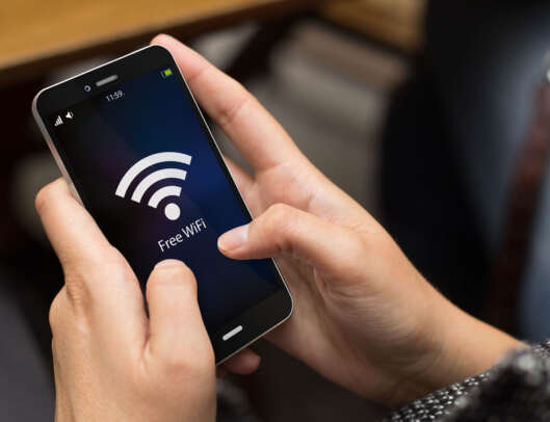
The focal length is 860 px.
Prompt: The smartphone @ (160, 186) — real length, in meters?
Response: 0.141m

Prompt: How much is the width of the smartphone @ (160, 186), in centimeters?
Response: 6.2cm

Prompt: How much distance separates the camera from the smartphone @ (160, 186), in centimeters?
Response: 38.4cm

